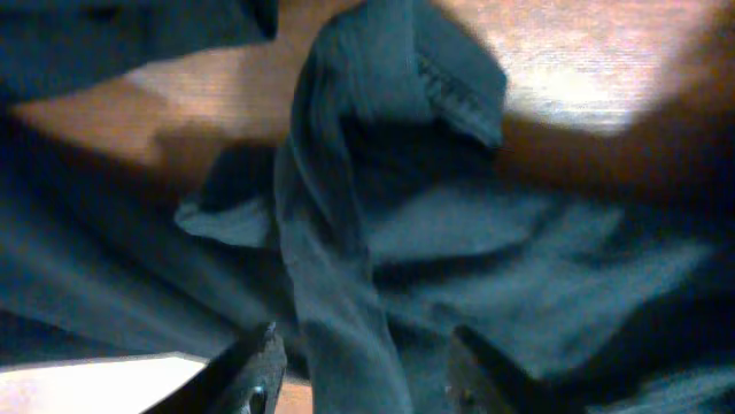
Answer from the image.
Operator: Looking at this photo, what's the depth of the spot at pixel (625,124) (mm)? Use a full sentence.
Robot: By my estimate, the spot at pixel (625,124) is 134 mm from the camera.
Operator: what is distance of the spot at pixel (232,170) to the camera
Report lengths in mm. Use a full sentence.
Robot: The spot at pixel (232,170) has a depth from the camera of 138 mm.
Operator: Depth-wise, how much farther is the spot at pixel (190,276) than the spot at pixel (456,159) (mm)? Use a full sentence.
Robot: Relative to the camera, the spot at pixel (190,276) is deeper than the spot at pixel (456,159) by 21 mm.
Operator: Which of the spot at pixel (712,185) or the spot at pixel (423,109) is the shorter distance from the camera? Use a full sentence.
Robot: Out of the spot at pixel (712,185) and the spot at pixel (423,109), closest to the camera is the spot at pixel (423,109).
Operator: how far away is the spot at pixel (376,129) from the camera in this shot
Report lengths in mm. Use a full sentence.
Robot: Along the camera's viewing axis, the spot at pixel (376,129) is 126 mm out.
